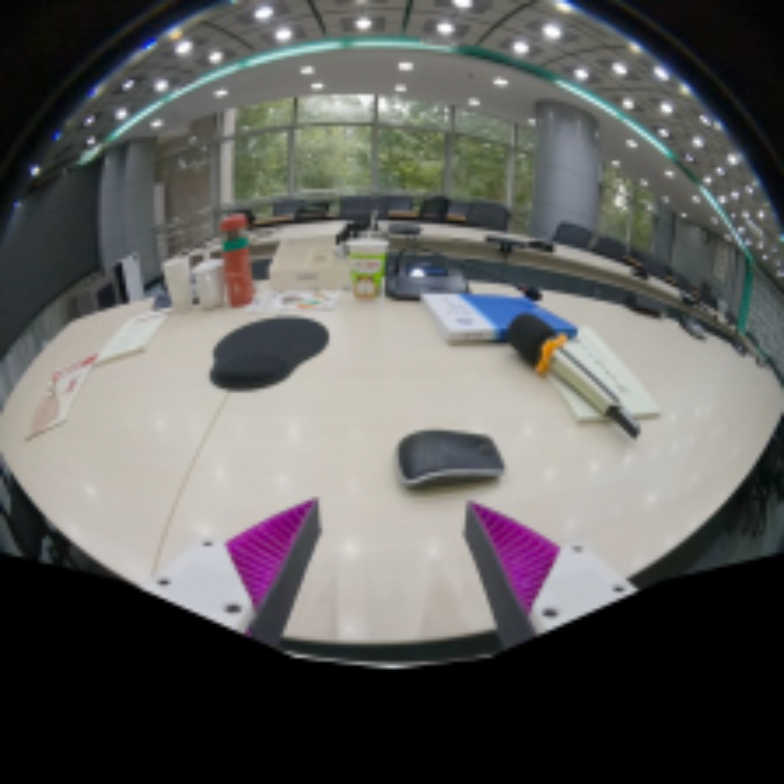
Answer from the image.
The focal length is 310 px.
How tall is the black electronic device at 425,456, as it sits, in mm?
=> 27mm.
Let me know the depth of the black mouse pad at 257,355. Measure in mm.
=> 449mm.
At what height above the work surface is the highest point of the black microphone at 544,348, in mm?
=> 67mm.
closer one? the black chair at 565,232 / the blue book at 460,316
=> The blue book.
